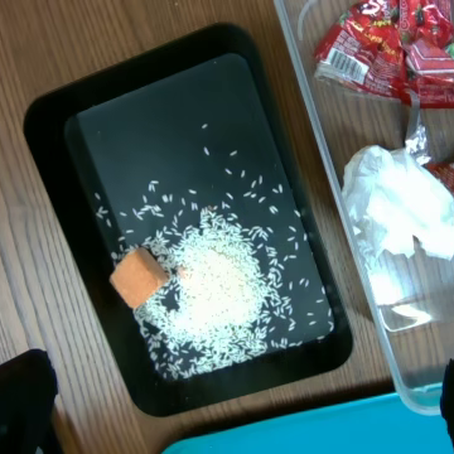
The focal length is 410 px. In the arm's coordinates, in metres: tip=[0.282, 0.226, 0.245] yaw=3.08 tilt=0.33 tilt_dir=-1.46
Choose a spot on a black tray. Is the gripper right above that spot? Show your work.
Black tray: at (101, 117)
Spot straight below the gripper: (266, 230)
Gap right in the image ≈ -0.138 m
Gap up in the image ≈ 0.092 m
Image right, in the arm's axes = (cos(yaw), sin(yaw)) = (cos(3.08), sin(3.08)) = (-0.998, 0.062)
Image up, in the arm's axes = (-sin(yaw), cos(yaw)) = (-0.062, -0.998)
Move = gap right × image right + gap up × image up = -0.138 × (-0.998, 0.062) + 0.092 × (-0.062, -0.998) = (0.132, -0.100) m
Target = tip + move = (0.282, 0.226) + (0.132, -0.100) = (0.414, 0.126) m
Length of the move = √(0.132² + (-0.100)²) = 0.166 m
Lined up (within 0.02 m)? 0.166 ≥ 0.02, so no
